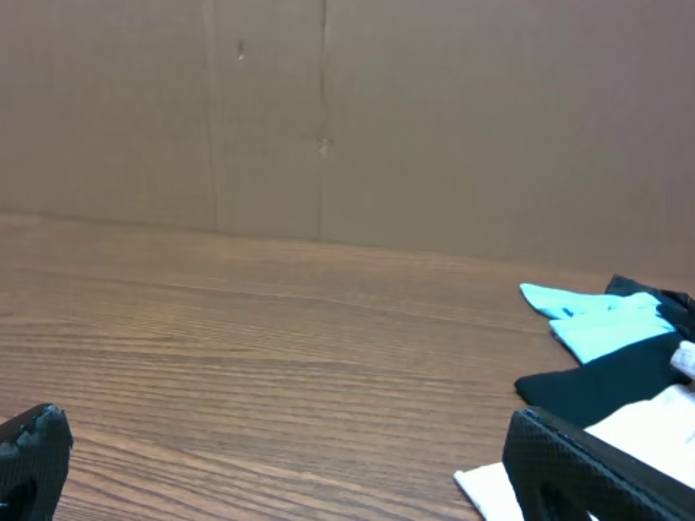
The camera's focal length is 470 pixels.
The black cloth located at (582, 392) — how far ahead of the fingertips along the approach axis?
approx. 21.2 cm
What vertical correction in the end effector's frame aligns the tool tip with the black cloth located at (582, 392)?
down by 17.1 cm
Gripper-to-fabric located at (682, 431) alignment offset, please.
right by 26.1 cm; down by 16.1 cm
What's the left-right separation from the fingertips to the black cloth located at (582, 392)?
right by 22.5 cm
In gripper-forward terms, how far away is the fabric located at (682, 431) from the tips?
approx. 16.2 cm
